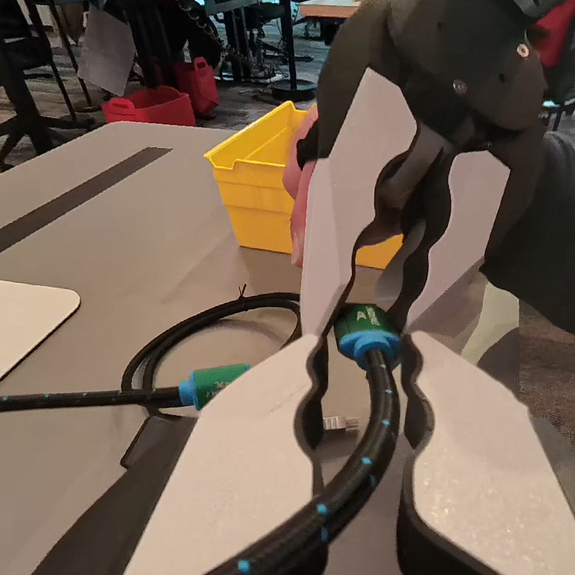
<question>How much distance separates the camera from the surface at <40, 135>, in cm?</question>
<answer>Roughly 264.8 cm.</answer>
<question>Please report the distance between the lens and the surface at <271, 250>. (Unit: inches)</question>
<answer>I'd estimate 20.9 in.</answer>
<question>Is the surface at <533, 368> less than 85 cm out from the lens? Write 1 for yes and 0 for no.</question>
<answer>0</answer>
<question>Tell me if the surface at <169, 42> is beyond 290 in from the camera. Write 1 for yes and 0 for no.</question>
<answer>0</answer>
